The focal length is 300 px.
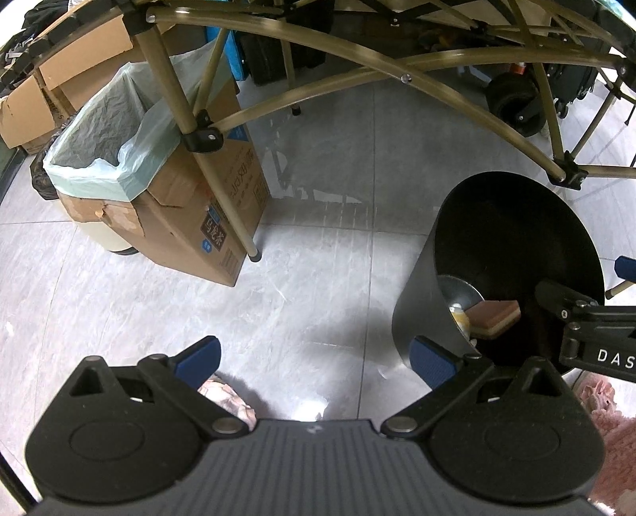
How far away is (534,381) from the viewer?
0.245 ft

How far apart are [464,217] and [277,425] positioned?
1.112ft

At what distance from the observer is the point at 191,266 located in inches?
18.64

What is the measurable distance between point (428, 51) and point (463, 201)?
36.40 inches

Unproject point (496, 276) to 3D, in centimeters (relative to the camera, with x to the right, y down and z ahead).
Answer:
(28.1, 1.5, 40.2)

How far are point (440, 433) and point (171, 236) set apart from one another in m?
0.381

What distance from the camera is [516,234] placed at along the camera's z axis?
1.066 feet

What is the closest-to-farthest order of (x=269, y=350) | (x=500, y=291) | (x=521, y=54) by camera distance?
(x=521, y=54) → (x=500, y=291) → (x=269, y=350)

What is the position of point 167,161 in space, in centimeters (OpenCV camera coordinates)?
(-15.8, -11.2, 27.3)

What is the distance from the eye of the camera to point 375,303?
506mm

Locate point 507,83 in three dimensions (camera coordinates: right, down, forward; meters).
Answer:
(0.487, -0.466, 0.530)

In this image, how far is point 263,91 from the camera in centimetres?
76.5

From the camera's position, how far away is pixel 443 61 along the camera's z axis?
6.49 inches

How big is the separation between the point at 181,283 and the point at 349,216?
36.2 centimetres

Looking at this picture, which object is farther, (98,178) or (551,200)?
(551,200)

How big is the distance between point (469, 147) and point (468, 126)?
8.8cm

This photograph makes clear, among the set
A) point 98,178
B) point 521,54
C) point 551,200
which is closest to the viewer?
point 521,54

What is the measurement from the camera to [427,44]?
2.638 ft

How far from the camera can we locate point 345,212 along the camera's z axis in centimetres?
58.0

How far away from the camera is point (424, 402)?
68mm

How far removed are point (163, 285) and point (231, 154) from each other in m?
0.311

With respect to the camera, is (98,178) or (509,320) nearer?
(98,178)
